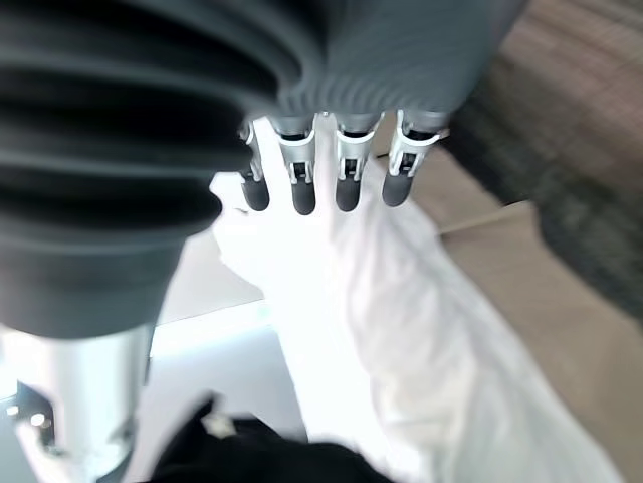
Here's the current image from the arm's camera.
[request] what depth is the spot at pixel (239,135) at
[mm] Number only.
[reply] 75
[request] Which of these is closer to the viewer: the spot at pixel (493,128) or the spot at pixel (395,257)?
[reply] spot at pixel (395,257)
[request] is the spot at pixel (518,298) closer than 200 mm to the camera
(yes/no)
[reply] No
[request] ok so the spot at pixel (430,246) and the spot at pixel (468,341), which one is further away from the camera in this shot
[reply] spot at pixel (430,246)
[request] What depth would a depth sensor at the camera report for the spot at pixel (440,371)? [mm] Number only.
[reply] 377
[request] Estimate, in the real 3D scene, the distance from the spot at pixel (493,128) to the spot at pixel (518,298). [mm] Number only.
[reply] 570
